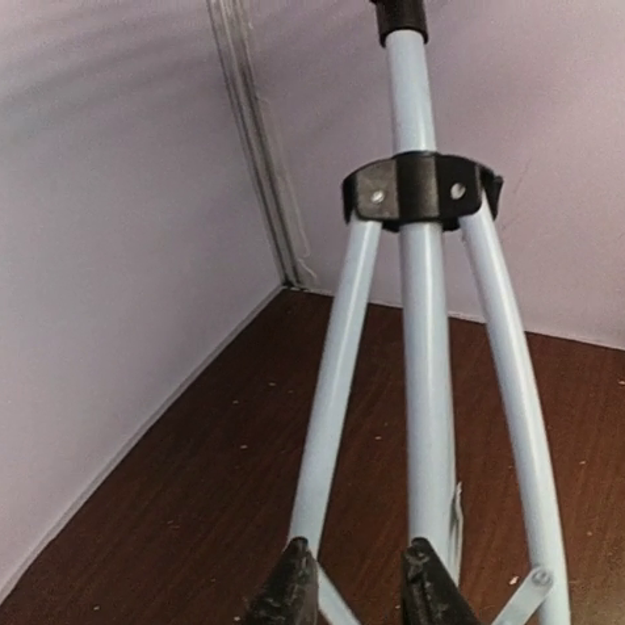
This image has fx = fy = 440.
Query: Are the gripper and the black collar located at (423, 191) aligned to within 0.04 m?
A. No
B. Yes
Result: A
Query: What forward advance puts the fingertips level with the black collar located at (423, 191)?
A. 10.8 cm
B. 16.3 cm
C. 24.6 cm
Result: A
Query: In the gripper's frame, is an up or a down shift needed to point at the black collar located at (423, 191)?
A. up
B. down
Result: A
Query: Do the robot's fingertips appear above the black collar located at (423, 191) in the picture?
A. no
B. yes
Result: A
